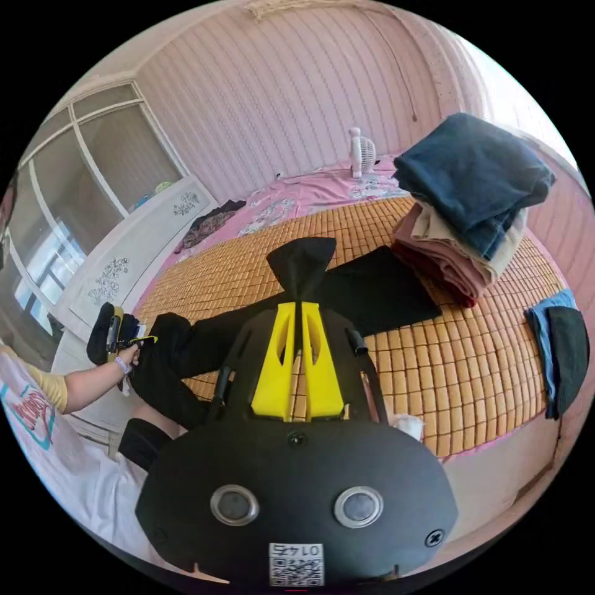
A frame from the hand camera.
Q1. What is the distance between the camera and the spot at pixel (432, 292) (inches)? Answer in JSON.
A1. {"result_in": 12.9}

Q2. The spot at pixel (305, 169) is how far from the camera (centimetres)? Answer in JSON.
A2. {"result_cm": 150.9}

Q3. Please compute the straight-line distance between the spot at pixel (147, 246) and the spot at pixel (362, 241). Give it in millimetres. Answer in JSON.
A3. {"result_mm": 1657}

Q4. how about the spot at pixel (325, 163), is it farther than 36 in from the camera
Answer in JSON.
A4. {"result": true}

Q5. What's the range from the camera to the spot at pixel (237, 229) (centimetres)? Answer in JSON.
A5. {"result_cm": 102.1}

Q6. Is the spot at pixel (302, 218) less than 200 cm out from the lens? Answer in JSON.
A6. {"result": true}

